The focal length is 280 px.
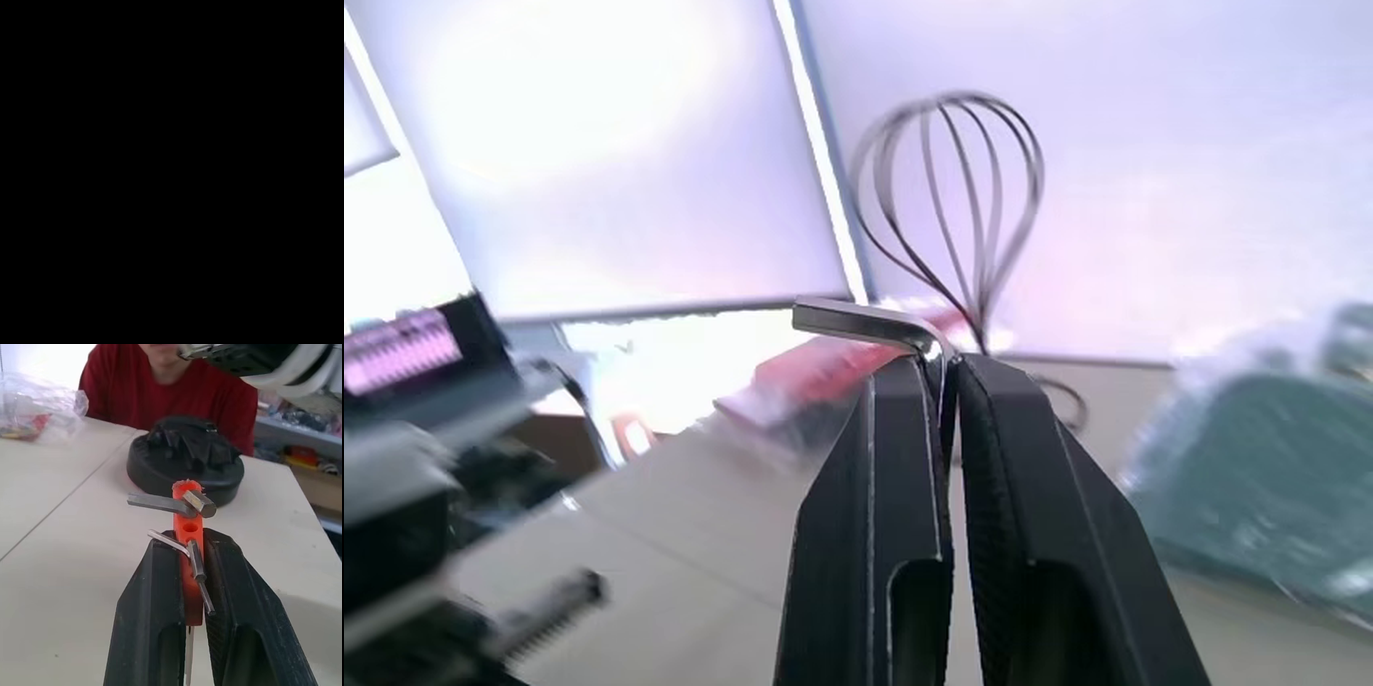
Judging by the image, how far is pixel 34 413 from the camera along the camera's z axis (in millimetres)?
512

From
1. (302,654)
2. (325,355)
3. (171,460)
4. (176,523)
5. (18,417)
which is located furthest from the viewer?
(18,417)

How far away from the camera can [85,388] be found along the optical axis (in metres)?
0.76

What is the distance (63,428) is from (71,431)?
0.01 m

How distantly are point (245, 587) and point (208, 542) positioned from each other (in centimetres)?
1.8

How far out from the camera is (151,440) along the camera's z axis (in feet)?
1.43

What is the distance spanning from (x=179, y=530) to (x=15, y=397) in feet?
1.79

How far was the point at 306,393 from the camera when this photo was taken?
0.20 m

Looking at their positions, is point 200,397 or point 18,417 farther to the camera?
point 200,397

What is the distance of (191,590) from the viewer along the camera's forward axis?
73 millimetres

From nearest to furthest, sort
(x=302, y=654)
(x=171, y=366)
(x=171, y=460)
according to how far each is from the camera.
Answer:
(x=302, y=654) < (x=171, y=460) < (x=171, y=366)

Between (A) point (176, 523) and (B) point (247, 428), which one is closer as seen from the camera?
(A) point (176, 523)

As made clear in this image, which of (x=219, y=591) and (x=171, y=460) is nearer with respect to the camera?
(x=219, y=591)

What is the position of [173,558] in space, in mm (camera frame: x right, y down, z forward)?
(1, 11, 74)

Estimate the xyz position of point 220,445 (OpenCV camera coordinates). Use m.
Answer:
(0.079, -0.111, 0.452)

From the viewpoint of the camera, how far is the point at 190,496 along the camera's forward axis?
3.25 inches

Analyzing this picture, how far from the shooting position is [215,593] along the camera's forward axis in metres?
0.07

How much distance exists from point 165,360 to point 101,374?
0.19 metres

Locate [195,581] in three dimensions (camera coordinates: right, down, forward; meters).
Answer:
(0.006, 0.017, 0.072)

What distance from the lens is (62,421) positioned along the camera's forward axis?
21.71 inches

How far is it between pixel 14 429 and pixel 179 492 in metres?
0.52

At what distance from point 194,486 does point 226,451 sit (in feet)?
1.25

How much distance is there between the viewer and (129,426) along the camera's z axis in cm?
78.9
